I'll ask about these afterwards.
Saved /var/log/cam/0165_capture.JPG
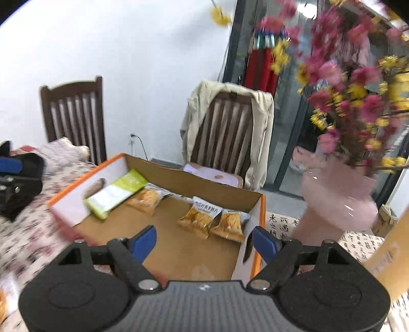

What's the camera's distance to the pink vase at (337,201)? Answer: ~21.6 cm
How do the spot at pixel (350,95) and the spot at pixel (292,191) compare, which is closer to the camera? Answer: the spot at pixel (350,95)
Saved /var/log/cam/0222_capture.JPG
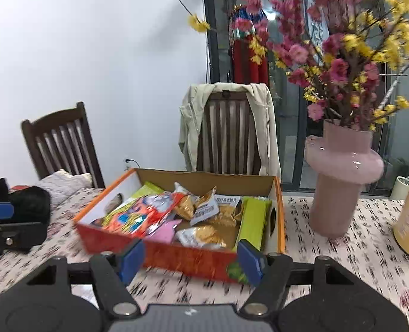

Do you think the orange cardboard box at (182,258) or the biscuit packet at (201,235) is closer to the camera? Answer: the orange cardboard box
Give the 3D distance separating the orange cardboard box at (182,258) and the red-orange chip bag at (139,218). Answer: ~10.4 cm
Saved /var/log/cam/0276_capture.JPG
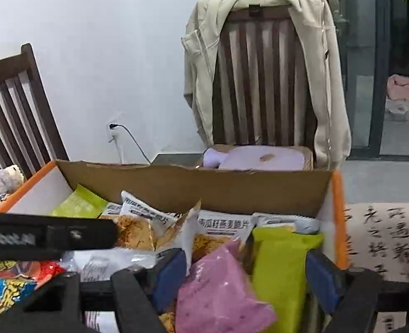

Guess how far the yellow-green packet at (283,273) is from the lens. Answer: ~19.4 cm
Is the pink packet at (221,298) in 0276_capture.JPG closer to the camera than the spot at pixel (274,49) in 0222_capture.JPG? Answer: yes
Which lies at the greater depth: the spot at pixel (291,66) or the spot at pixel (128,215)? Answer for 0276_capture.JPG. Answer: the spot at pixel (291,66)
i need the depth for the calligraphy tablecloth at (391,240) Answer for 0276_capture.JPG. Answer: ~24.2 cm
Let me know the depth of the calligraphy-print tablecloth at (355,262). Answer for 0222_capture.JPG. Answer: ~27.8 cm
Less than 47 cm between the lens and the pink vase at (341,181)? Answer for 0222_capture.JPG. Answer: yes
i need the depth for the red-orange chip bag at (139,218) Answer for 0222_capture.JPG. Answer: ~33.3 cm
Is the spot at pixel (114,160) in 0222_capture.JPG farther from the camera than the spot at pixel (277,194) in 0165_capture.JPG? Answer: no
